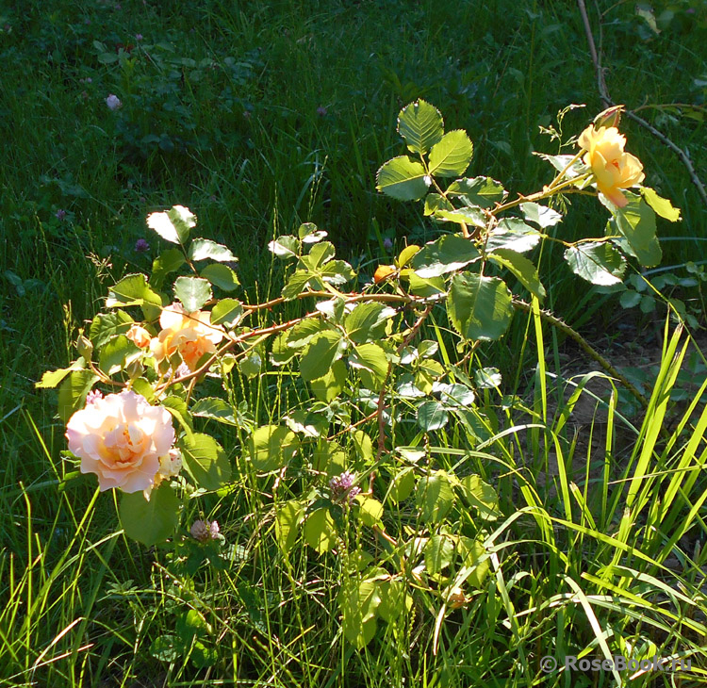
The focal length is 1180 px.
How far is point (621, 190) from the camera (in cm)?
91.4
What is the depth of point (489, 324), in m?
0.84
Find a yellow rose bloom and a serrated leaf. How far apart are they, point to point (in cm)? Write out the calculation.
Yellow rose bloom: at (610, 162), depth ~ 88.2 cm
Serrated leaf: at (636, 228), depth ~ 88.6 cm
Gap in the image plane ~ 5.3 cm
Depth gap = 88.6 - 88.2 = 0.4 cm
Distance = sqrt(gap in the image plane**2 + depth gap**2) = sqrt(5.3**2 + 0.4**2) = 5.3 cm
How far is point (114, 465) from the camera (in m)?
0.83
